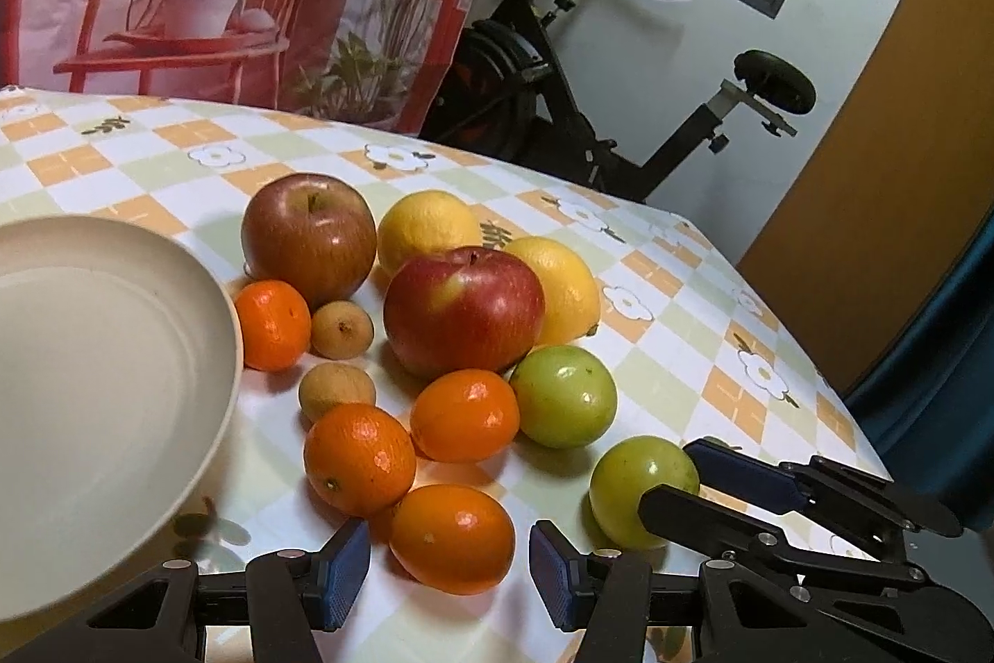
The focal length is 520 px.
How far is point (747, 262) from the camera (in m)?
0.79
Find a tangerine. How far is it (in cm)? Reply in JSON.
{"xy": [451, 539], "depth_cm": 14.8}
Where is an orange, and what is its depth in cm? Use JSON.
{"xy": [359, 454], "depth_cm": 15.8}
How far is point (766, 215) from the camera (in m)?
1.18
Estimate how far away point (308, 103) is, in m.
0.94
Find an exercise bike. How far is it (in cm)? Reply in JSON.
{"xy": [505, 62], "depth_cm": 111.9}
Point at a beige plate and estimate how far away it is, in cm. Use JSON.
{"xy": [73, 354], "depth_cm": 17.1}
